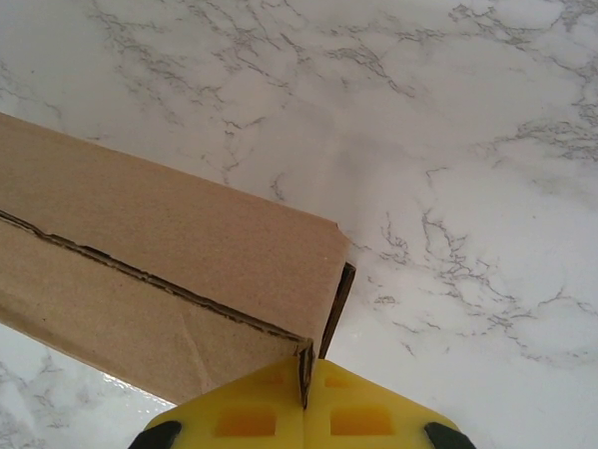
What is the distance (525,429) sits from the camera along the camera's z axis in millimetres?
234

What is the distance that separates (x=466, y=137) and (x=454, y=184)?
31mm

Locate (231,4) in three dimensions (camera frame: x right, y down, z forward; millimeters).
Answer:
(-48, -157, 282)

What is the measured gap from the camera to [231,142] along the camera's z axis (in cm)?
27.6

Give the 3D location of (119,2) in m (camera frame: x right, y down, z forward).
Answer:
(-0.135, -0.167, 0.296)

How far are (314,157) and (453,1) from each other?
0.137 metres

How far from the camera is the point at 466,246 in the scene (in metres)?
0.247

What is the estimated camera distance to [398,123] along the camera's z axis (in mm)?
258

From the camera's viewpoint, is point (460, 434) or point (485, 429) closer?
point (460, 434)

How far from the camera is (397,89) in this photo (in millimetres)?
260

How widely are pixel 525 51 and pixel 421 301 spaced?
0.172 meters

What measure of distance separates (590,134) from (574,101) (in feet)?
0.075

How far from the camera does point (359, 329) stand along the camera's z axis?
0.832ft

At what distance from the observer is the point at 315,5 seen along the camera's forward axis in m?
0.272

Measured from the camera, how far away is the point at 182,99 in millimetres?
283

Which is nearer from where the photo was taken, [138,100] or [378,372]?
[378,372]
